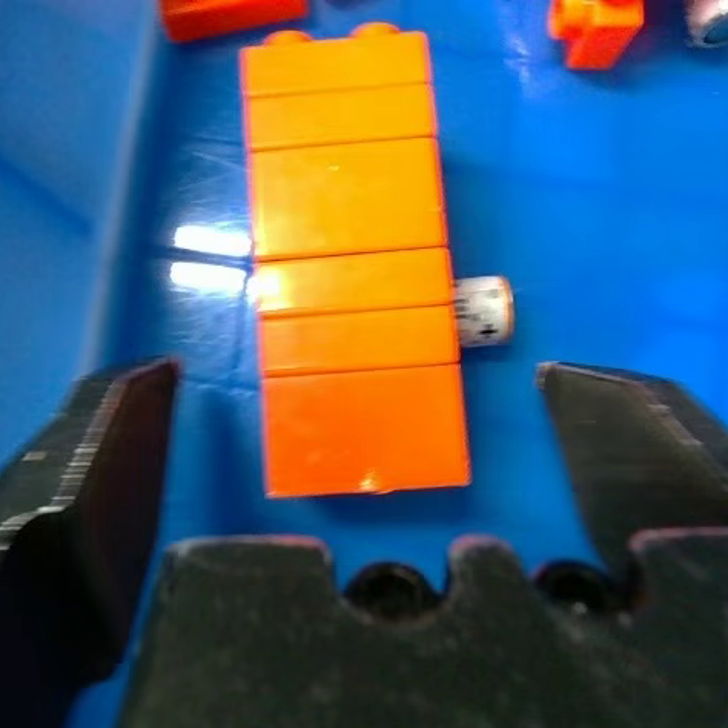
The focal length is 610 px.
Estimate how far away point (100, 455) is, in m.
0.067
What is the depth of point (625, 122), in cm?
12.4
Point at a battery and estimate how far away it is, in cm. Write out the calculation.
Position in the image: (484, 311)
Opposite edges: (482, 277), (489, 345)
Apparent span = √((489 − 482)² + (345 − 277)²) = 68 px
Physical span ≈ 1.2 cm
Depth = focal length × physical span / apparent span = 610 × 1.2 / 68 = 10.8 cm
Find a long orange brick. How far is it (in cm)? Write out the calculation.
Position in the image: (350, 260)
Opposite edges: (256, 291), (452, 275)
Apparent span = √((452 − 256)² + (291 − 275)²) = 197 px
Physical span ≈ 3.0 cm
Depth = focal length × physical span / apparent span = 610 × 3.0 / 197 = 9.3 cm
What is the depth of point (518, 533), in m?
0.107
